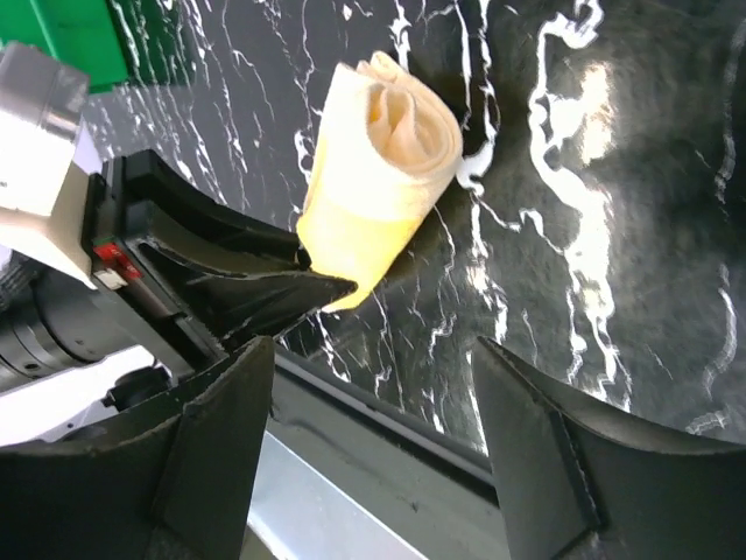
Operator: Need the plain pale yellow towel's length.
Robot: 13.2 cm
Operator: The plain pale yellow towel is how far from the camera?
Robot: 18.7 cm
